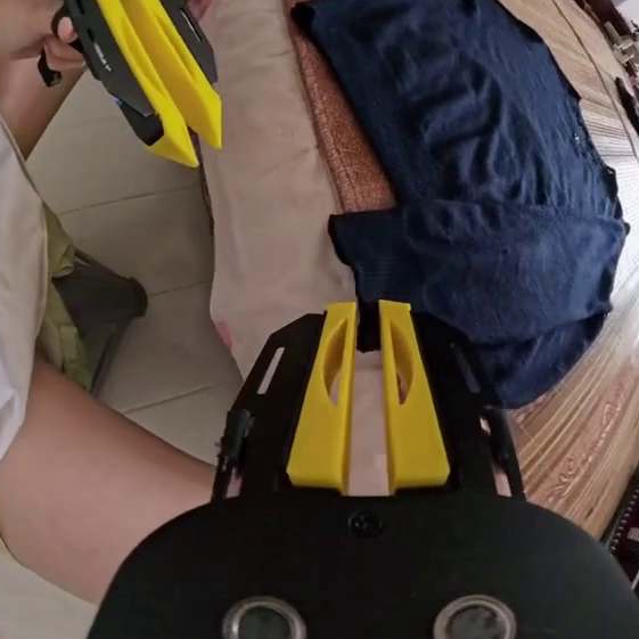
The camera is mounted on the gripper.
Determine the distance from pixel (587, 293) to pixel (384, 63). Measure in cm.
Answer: 55.2 cm
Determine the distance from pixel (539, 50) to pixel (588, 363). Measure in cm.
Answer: 83.8 cm
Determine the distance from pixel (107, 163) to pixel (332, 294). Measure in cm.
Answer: 111.0 cm
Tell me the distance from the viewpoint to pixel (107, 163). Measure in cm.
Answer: 93.2 cm
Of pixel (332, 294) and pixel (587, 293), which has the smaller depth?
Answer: pixel (332, 294)
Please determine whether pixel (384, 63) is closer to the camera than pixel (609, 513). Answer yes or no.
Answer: yes
